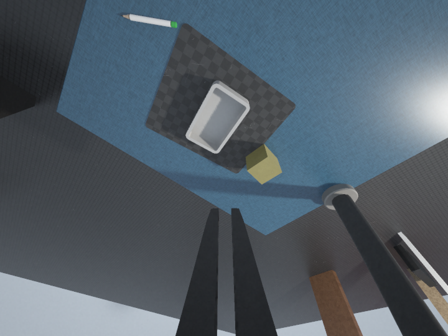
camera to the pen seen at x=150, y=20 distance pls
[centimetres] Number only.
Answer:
29.6
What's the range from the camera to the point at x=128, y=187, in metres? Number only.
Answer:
1.576
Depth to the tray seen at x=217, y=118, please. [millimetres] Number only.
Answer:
396
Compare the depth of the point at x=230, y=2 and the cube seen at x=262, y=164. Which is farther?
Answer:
cube seen at x=262, y=164
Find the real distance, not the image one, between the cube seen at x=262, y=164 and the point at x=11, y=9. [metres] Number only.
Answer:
1.438
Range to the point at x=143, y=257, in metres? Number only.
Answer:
2.353
